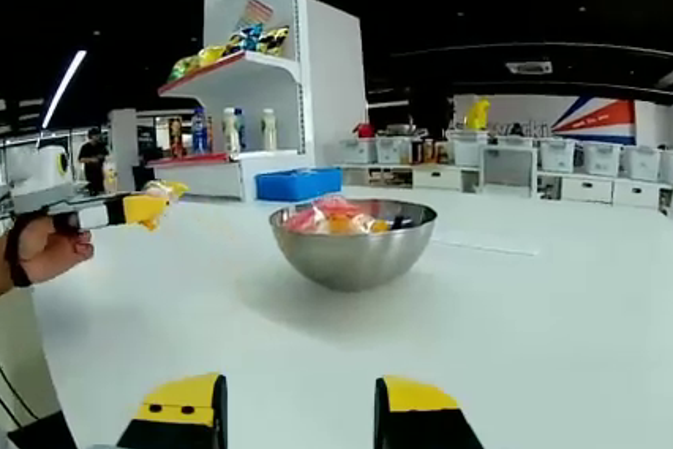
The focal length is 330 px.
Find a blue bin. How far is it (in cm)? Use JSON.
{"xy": [294, 185], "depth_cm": 105.1}
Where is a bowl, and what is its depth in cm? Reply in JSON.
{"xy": [340, 263], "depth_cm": 32.2}
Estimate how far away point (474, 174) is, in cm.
225.8
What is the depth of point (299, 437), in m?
0.175
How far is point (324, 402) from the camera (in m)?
0.208
